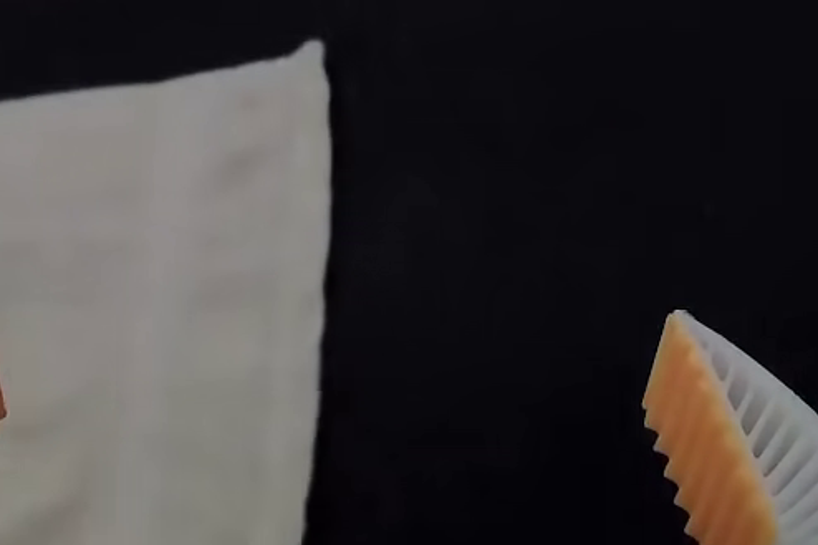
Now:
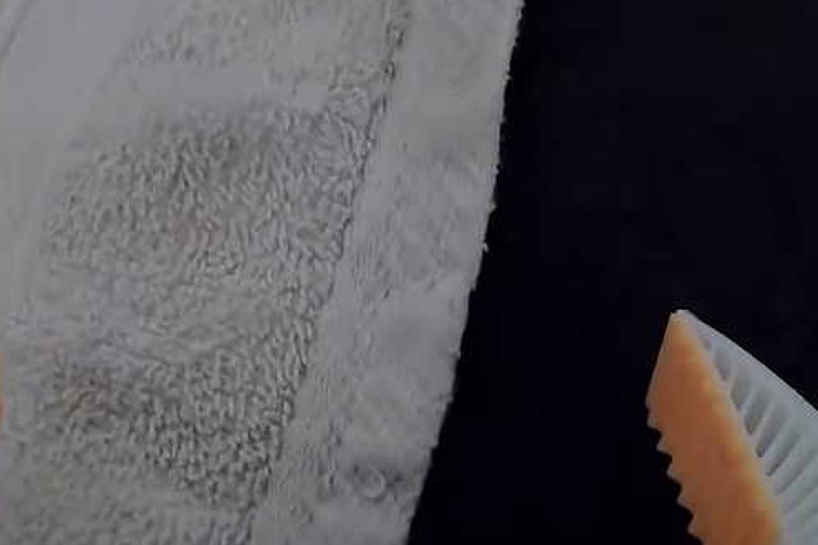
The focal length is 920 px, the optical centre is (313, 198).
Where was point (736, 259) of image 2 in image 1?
[426, 139]
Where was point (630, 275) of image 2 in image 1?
[387, 157]
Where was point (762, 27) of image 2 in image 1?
[430, 59]
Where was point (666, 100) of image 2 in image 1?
[392, 99]
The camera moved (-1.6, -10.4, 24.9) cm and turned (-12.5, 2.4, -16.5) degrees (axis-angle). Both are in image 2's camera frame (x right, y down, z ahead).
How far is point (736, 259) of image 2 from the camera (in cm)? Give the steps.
Same point in image 1: (426, 139)
Lens distortion: too large to triangulate
Depth by eye ≈ 12.6 cm
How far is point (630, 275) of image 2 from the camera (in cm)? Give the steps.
Same point in image 1: (387, 157)
Lens distortion: too large to triangulate
Depth by eye ≈ 12.8 cm
